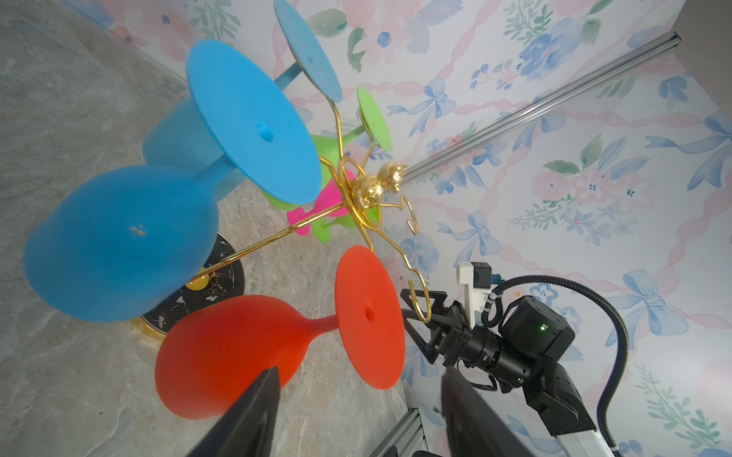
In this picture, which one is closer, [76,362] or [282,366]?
[282,366]

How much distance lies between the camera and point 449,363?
1.217 feet

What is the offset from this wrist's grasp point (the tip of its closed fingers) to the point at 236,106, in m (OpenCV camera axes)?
(-0.051, -0.102, 0.015)

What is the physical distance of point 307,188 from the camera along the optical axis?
132mm

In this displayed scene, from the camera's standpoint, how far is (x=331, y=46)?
510 millimetres

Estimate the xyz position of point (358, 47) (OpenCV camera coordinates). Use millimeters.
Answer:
(-3, -360, 525)

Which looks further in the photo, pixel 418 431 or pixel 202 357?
pixel 418 431

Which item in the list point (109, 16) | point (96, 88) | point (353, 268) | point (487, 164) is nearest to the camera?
point (353, 268)

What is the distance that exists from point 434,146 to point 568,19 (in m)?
0.406

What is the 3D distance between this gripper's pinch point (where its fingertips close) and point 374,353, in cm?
4.3

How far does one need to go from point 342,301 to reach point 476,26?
658mm

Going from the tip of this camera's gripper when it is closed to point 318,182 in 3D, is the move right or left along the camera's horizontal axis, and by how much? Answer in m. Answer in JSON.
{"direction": "left", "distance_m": 0.022}

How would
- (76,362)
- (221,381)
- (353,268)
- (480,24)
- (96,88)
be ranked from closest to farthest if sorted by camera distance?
(353,268) → (221,381) → (76,362) → (96,88) → (480,24)

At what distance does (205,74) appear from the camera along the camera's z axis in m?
0.099

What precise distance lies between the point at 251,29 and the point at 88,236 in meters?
0.468

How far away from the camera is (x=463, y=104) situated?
2.405ft

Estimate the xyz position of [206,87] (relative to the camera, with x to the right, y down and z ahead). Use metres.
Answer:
(-0.058, -0.052, 0.096)

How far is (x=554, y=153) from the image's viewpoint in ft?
2.505

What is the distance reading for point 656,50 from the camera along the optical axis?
67.1cm

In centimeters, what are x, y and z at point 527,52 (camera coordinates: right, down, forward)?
(41.0, -41.8, 62.6)

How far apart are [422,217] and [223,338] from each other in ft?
2.760

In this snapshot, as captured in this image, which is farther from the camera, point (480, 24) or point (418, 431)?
point (418, 431)

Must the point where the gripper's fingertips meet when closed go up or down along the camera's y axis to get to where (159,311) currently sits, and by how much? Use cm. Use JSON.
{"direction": "down", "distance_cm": 3.4}

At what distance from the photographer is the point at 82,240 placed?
0.133 meters

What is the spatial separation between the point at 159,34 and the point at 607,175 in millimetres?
1043

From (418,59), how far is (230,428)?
2.241 ft

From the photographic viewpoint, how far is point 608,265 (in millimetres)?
650
